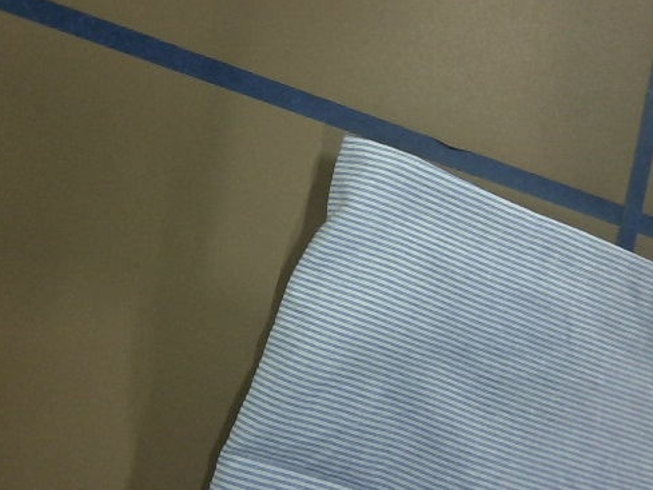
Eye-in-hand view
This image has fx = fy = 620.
Work out how far the shirt near <517, 370> is from the camera's viewpoint. Give it in cm.

26.4 cm

what is distance between the point at <166, 486> and the shirt near <517, 370>
Give it in cm.

14.8 cm

How far would I have to move to get from the point at <271, 311> to the point at <88, 362> in a straight line, in cm?

7.1 cm

